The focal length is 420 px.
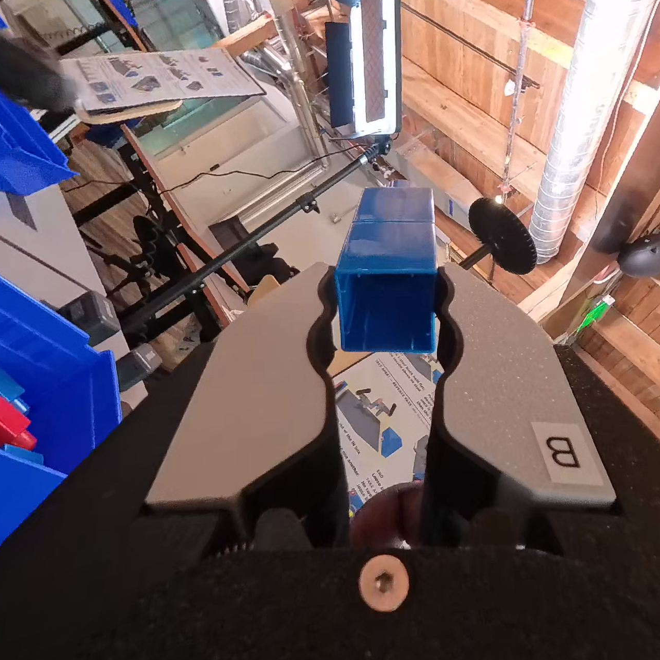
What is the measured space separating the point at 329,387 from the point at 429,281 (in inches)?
2.45

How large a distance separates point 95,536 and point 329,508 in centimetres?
10.7

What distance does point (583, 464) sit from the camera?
6.5 centimetres

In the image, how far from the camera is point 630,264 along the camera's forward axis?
2.432 meters

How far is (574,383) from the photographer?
0.257ft

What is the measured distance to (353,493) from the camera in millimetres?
536

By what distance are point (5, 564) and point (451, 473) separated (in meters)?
0.063

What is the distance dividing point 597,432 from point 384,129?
34.94 inches

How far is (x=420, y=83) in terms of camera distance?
3986 millimetres

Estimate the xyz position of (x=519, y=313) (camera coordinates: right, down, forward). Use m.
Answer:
(0.047, -0.004, 0.097)

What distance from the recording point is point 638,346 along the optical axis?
3614 mm

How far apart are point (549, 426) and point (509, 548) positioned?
1.02 inches

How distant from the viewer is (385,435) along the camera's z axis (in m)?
0.569

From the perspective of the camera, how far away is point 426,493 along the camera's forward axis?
0.105m

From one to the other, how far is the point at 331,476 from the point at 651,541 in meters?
0.051

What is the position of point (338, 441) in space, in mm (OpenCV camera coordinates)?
(2, 20, 78)

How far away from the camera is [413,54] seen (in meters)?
4.053

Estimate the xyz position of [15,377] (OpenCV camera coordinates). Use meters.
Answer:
(-0.325, 0.046, 0.505)
